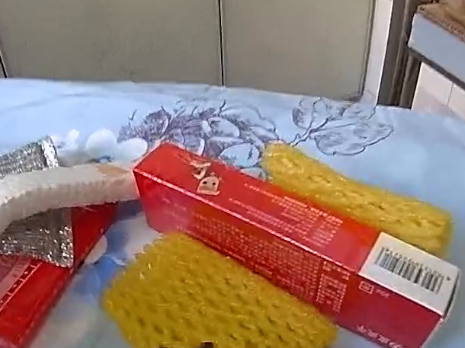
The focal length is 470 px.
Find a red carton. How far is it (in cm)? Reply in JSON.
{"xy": [381, 288], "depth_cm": 14.8}
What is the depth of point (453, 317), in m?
0.172
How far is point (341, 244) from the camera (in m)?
0.160
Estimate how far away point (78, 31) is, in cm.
71.1
